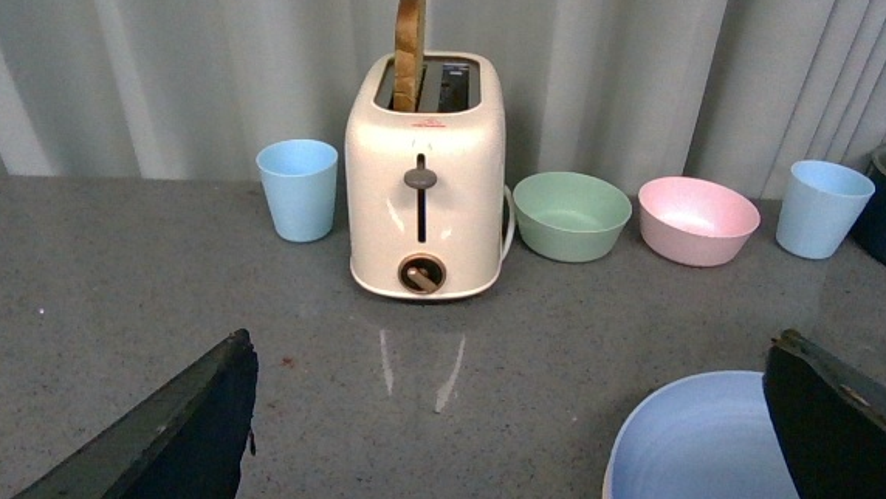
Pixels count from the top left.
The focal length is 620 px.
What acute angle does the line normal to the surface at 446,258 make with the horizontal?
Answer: approx. 4°
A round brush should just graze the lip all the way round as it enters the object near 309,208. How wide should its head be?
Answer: approx. 7.9 centimeters
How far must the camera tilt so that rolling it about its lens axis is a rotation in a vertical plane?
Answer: approx. 34°
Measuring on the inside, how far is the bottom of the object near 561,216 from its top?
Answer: approx. 3.6 centimeters
